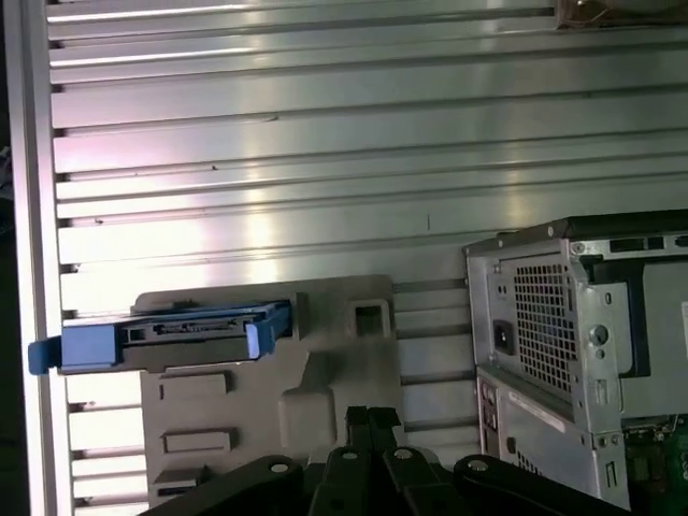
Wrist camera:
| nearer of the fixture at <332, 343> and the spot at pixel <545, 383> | The spot at pixel <545, 383> |
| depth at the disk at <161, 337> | 21.2 centimeters |
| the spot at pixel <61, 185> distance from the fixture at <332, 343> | 27.4 centimeters |
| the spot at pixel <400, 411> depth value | 35.9 centimeters |
